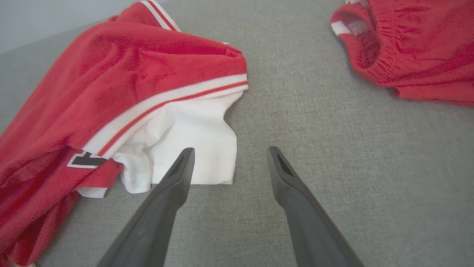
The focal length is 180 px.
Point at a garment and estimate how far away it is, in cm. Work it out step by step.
Position in the image: (135, 93)
Endpoints: (73, 41), (134, 192)
Size in the image = sqrt((134 - 73)**2 + (192 - 41)**2) = 163 px
Actual size ~ 15.0 cm
Distance = focal length * actual size / size in the image = 180 * 15.0 / 163 = 16.6 cm
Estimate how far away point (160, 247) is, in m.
0.065
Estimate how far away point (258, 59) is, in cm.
19.4
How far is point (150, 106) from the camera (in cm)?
16.0
